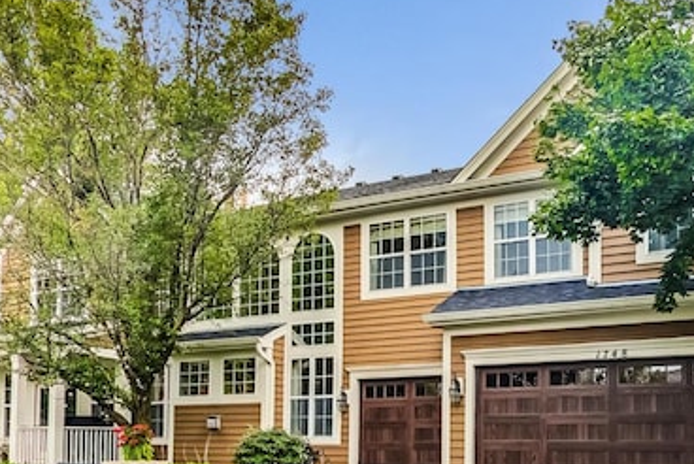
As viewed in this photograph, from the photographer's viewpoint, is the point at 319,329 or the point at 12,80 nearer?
the point at 12,80

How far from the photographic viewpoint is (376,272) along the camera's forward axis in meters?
18.5

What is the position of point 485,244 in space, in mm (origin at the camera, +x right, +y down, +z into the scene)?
(2489, 220, 17040)

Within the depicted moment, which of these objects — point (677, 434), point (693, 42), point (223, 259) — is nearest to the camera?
point (693, 42)

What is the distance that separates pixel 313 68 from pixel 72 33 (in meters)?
3.97

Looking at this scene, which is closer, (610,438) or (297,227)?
(610,438)

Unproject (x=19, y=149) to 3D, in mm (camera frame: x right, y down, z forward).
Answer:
(-5232, -1319, 15761)

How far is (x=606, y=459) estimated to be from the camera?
1446 centimetres

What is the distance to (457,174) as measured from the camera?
18215mm

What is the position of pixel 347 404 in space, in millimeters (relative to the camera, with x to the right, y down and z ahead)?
(27, 3265, 18183)

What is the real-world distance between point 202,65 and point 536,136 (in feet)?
19.0

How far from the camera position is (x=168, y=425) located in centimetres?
2072

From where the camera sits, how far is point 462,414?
16272mm

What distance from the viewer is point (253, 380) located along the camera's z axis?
1966 cm

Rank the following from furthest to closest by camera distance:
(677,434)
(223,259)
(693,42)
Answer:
(223,259), (677,434), (693,42)

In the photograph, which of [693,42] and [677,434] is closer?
[693,42]

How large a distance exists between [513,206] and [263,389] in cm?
636

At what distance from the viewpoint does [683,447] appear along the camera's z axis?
45.0 ft

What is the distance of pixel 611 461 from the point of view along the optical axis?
14.4m

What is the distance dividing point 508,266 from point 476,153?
83.9 inches

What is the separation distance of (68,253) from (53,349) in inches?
70.4

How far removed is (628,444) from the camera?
14.3 meters

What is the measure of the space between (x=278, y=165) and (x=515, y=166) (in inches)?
165
